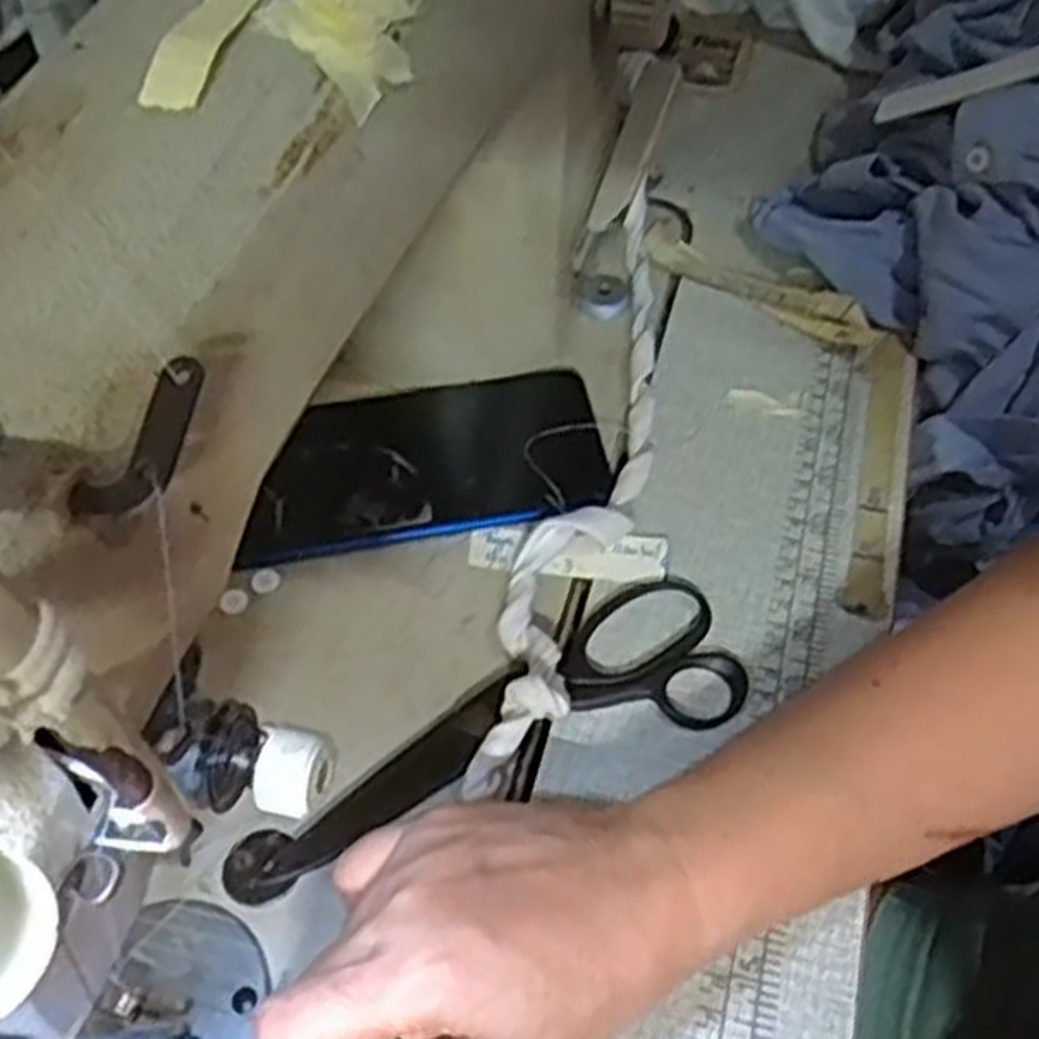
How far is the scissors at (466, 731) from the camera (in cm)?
39.3
